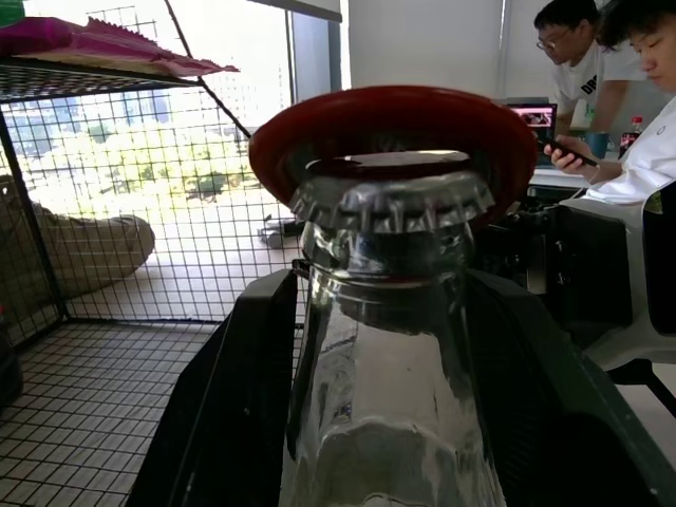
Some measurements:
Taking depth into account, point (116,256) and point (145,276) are 4 centimeters apart.
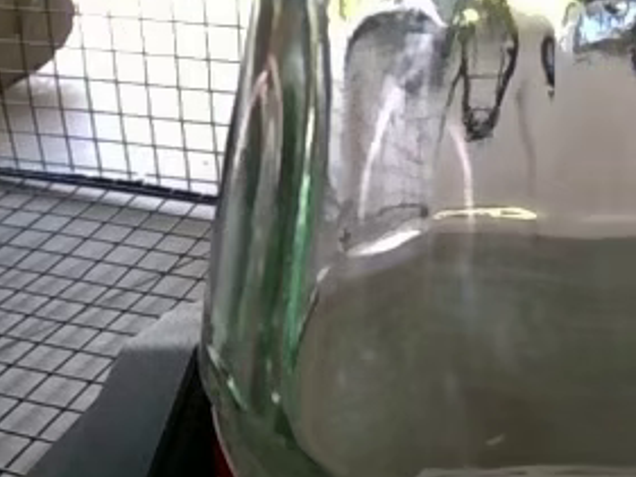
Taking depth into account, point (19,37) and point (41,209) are 17 centimeters apart.
